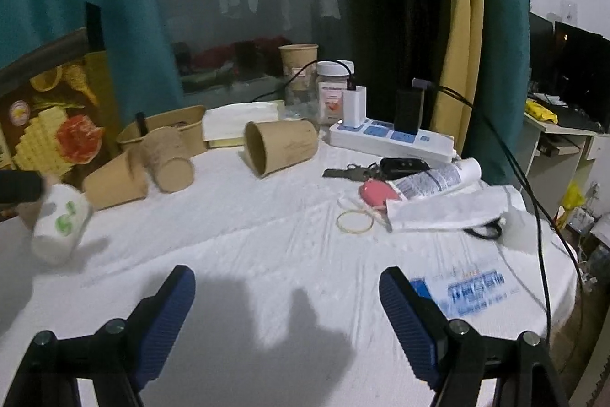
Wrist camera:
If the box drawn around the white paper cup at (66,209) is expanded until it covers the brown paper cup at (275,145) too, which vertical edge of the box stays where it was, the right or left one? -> left
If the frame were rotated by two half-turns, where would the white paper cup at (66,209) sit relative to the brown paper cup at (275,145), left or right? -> left
